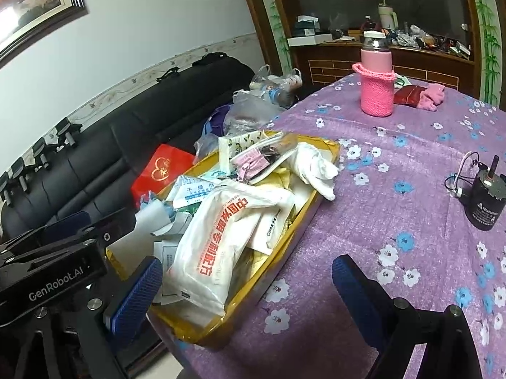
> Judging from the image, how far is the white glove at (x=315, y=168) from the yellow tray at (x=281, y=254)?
9.0 centimeters
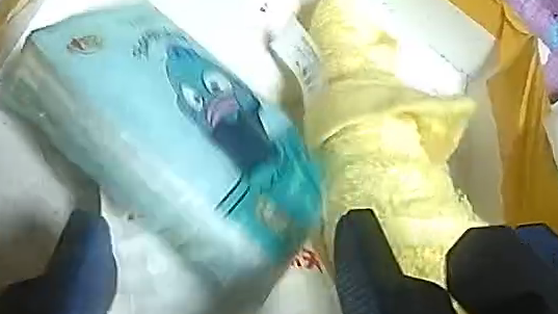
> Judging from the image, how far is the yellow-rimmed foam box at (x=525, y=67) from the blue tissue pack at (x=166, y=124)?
18.3 centimeters
